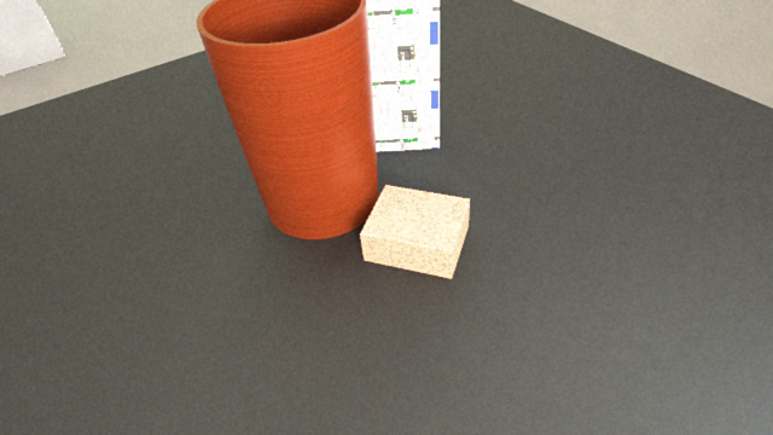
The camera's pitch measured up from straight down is 46 degrees.
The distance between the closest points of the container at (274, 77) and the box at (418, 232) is 1.0 centimetres.
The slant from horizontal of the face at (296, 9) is 89 degrees.
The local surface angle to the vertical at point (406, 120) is 0 degrees.
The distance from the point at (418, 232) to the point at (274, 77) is 13.6 centimetres.
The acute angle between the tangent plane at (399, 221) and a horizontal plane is 0 degrees.
